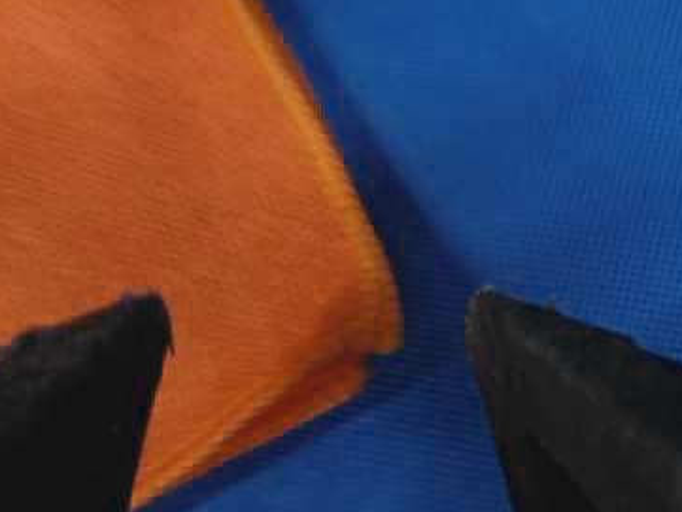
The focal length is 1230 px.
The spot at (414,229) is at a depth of 21.7 cm.
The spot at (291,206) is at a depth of 21.8 cm.
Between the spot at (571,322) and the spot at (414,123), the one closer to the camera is the spot at (571,322).
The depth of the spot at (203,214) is 21.9 cm.
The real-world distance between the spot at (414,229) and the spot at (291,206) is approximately 2.2 cm.
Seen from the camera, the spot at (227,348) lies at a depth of 21.2 cm.
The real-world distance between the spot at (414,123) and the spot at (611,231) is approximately 3.9 cm.
